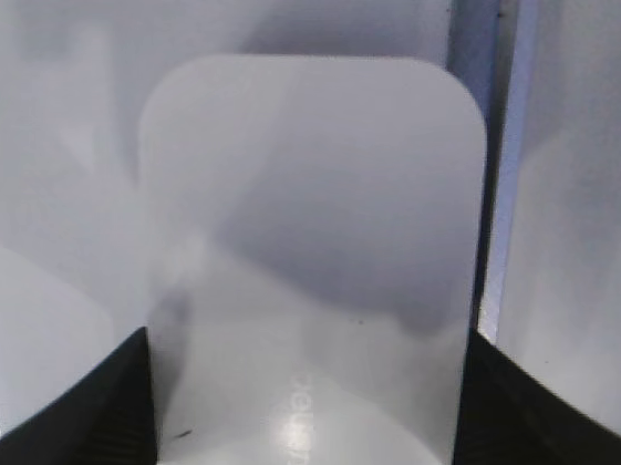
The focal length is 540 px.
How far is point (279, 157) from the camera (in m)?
0.09
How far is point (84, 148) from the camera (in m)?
0.13
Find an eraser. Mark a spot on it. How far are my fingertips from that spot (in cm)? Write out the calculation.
Where the fingertips would meet: pixel (301, 359), depth ≈ 12.1 cm
Eraser: pixel (310, 255), depth ≈ 9.7 cm
Ahead = object depth - fingertip depth = 9.7 - 12.1 = -2.4 cm
Right of the fingertips ≈ 0.2 cm
Down from the fingertips ≈ -2.4 cm
Straight-line distance = √(ahead² + right² + down²) = √((-2.4)² + 0.2² + (-2.4)²) = 3.4 cm
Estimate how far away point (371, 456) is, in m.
0.11
